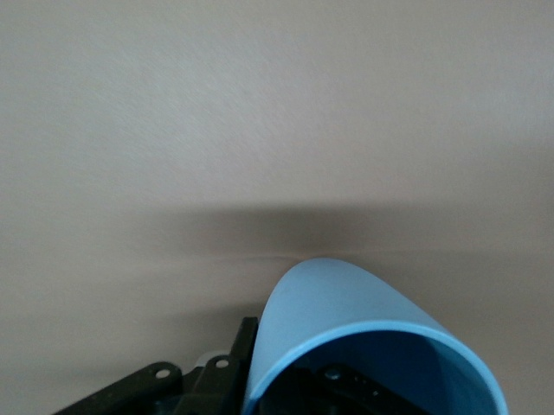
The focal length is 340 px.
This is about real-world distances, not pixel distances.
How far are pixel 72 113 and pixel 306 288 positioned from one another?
17.1 centimetres

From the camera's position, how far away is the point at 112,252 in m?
0.212

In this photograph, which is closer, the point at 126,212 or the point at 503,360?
the point at 126,212

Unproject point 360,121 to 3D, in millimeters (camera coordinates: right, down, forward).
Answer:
(51, -56, 210)

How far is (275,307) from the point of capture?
0.139 metres

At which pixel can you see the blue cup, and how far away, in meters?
(346,311), 0.105 meters

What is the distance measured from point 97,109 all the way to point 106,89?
0.042 ft

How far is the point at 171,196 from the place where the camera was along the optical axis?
0.209 metres

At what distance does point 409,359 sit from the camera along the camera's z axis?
0.151 meters

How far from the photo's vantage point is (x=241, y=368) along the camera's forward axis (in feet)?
0.392

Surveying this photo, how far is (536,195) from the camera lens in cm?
22.7

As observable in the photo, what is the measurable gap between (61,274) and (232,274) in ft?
0.352

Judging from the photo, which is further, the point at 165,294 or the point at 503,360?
the point at 503,360

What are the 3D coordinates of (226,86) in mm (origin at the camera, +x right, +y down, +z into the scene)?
(-32, -75, 200)

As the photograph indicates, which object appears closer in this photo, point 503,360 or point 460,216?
point 460,216

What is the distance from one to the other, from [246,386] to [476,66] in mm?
224

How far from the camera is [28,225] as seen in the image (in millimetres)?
205

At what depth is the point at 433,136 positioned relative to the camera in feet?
0.705
